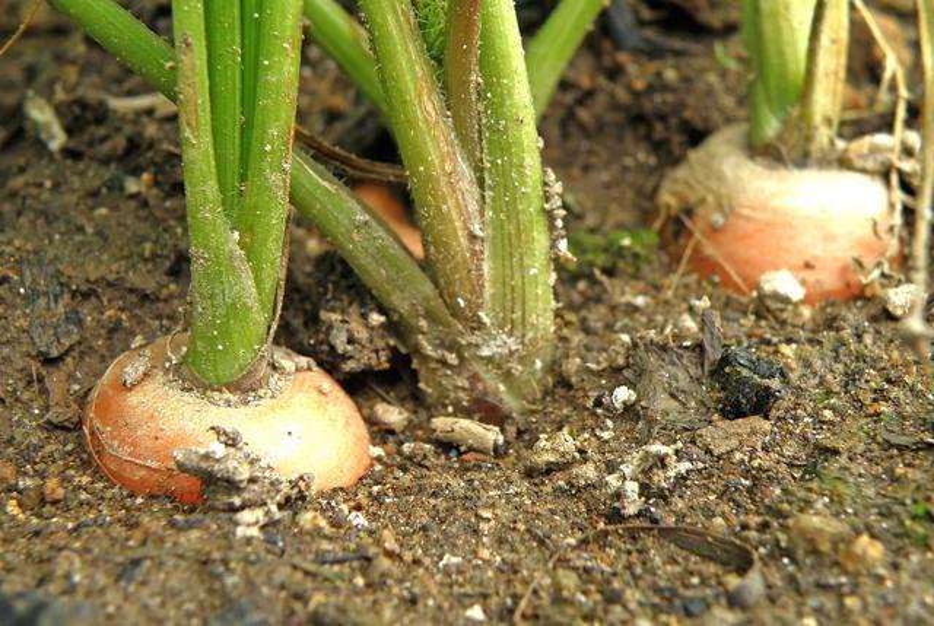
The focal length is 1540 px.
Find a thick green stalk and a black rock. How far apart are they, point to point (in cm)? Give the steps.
Thick green stalk: at (371, 251), depth ≈ 23.5 cm
Black rock: at (749, 383), depth ≈ 22.6 cm
Gap in the image plane ≈ 5.9 cm
Depth gap = 23.5 - 22.6 = 0.9 cm
Straight-line distance = sqrt(gap in the image plane^2 + depth gap^2) = sqrt(5.9^2 + 0.9^2) = 6.0 cm
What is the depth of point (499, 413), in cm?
24.1
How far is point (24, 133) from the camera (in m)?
0.287
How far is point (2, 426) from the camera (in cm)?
22.7
